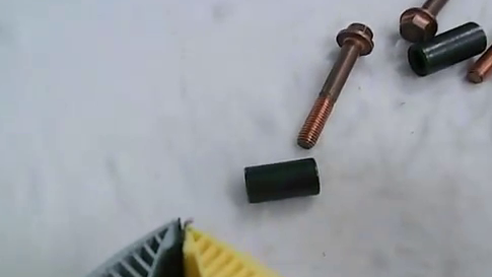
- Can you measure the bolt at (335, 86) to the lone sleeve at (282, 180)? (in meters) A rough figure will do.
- 0.06 metres
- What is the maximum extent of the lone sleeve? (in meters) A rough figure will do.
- 0.03 metres or so.
